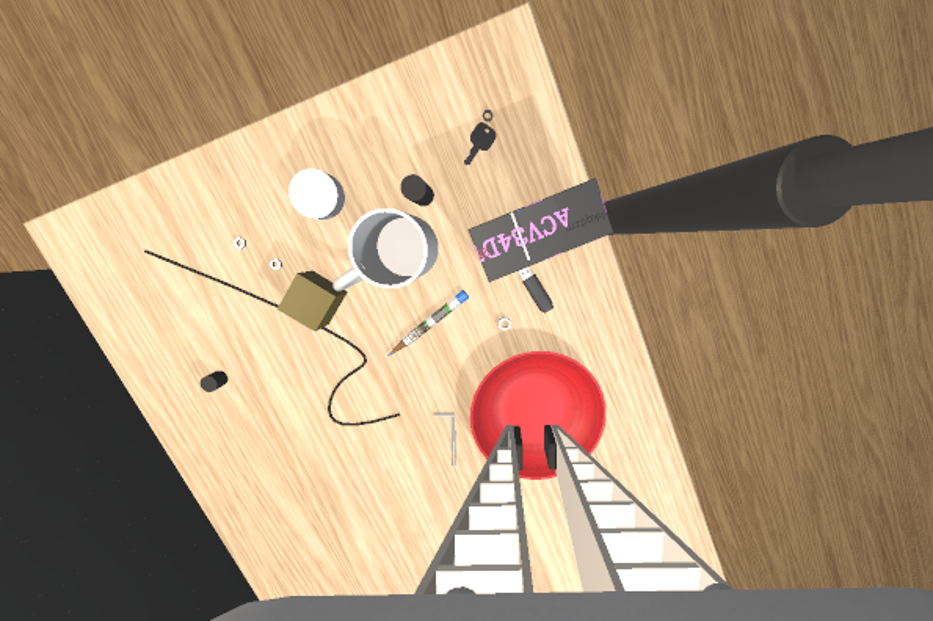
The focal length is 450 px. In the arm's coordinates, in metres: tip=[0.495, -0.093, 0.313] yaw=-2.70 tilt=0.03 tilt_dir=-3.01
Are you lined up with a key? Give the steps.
Key: at (480, 140)
Spot straight below the gripper: (498, 302)
Error right in the image ≈ -0.017 m
Error up in the image ≈ 0.164 m
Image right, in the arm's axes = (cos(yaw), sin(yaw)) = (cos(-2.70), sin(-2.70)) = (-0.904, -0.427)
Image up, in the arm's axes = (-sin(yaw), cos(yaw)) = (0.427, -0.904)
Move = error right × image right + error up × image up = -0.017 × (-0.904, -0.427) + 0.164 × (0.427, -0.904) = (0.085, -0.141) m
Target = tip + move = (0.495, -0.093) + (0.085, -0.141) = (0.580, -0.234) m
Length of the move = √(0.085² + (-0.141)²) = 0.165 m
Lined up (within 0.02 m)? 0.165 ≥ 0.02, so no
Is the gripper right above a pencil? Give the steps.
Pencil: at (432, 320)
Spot straight below the gripper: (498, 302)
Error right in the image ≈ -0.071 m
Error up in the image ≈ -0.017 m
Image right, in the arm's axes = (cos(yaw), sin(yaw)) = (cos(-2.70), sin(-2.70)) = (-0.904, -0.427)
Image up, in the arm's axes = (-sin(yaw), cos(yaw)) = (0.427, -0.904)
Move = error right × image right + error up × image up = -0.071 × (-0.904, -0.427) + (-0.017) × (0.427, -0.904) = (0.057, 0.046) m
Target = tip + move = (0.495, -0.093) + (0.057, 0.046) = (0.552, -0.047) m
Length of the move = √(0.057² + 0.046²) = 0.073 m
Lined up (within 0.02 m)? 0.073 ≥ 0.02, so no
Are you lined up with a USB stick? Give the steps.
USB stick: at (537, 290)
Spot straight below the gripper: (498, 302)
Error right in the image ≈ 0.041 m
Error up in the image ≈ 0.014 m
Image right, in the arm's axes = (cos(yaw), sin(yaw)) = (cos(-2.70), sin(-2.70)) = (-0.904, -0.427)
Image up, in the arm's axes = (-sin(yaw), cos(yaw)) = (0.427, -0.904)
Move = error right × image right + error up × image up = 0.041 × (-0.904, -0.427) + 0.014 × (0.427, -0.904) = (-0.031, -0.030) m
Target = tip + move = (0.495, -0.093) + (-0.031, -0.030) = (0.464, -0.123) m
Length of the move = √((-0.031)² + (-0.030)²) = 0.043 m
Lined up (within 0.02 m)? 0.043 ≥ 0.02, so no
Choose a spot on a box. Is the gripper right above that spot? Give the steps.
Box: at (541, 229)
Spot straight below the gripper: (498, 302)
Error right in the image ≈ 0.034 m
Error up in the image ≈ 0.075 m
Image right, in the arm's axes = (cos(yaw), sin(yaw)) = (cos(-2.70), sin(-2.70)) = (-0.904, -0.427)
Image up, in the arm's axes = (-sin(yaw), cos(yaw)) = (0.427, -0.904)
Move = error right × image right + error up × image up = 0.034 × (-0.904, -0.427) + 0.075 × (0.427, -0.904) = (0.001, -0.082) m
Target = tip + move = (0.495, -0.093) + (0.001, -0.082) = (0.496, -0.175) m
Length of the move = √(0.001² + (-0.082)²) = 0.082 m
Lined up (within 0.02 m)? 0.082 ≥ 0.02, so no
